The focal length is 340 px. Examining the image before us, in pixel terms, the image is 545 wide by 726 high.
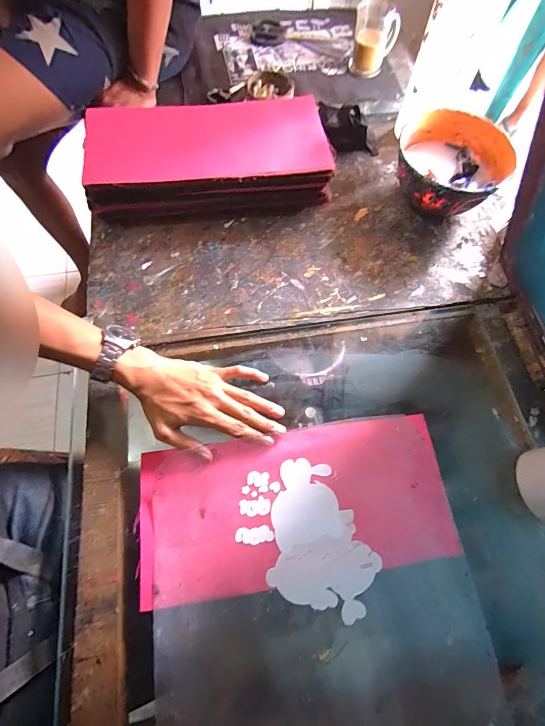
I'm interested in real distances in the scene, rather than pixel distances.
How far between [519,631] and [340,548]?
0.196 meters

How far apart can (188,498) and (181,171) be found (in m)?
0.489

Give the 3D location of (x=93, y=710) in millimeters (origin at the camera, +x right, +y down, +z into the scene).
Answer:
(-166, 325, 314)

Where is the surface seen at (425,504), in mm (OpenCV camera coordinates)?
(177, 163, 381)

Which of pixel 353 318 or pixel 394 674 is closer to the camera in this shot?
pixel 394 674

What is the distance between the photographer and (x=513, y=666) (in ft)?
1.062

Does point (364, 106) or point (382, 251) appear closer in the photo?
point (382, 251)

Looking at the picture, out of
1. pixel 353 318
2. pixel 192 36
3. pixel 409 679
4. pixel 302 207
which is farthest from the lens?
pixel 192 36

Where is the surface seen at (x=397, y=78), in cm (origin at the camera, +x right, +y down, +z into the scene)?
(24.1, -54.3, 66.2)

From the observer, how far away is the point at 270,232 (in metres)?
0.531

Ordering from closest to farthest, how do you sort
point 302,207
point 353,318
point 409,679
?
1. point 409,679
2. point 353,318
3. point 302,207

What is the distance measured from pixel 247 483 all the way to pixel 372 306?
11.66 inches

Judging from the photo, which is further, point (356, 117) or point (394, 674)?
point (356, 117)

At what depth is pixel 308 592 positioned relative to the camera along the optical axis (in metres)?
0.348

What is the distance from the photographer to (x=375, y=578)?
0.353 metres

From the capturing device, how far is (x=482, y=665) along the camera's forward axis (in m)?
0.325

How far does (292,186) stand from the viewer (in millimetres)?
512

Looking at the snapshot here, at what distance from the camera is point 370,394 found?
1.436 ft

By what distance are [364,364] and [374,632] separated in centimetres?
29.6

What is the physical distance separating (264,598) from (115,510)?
0.190 m

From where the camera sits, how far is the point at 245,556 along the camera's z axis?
361 millimetres

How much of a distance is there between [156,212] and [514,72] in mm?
565

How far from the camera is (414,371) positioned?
1.476ft
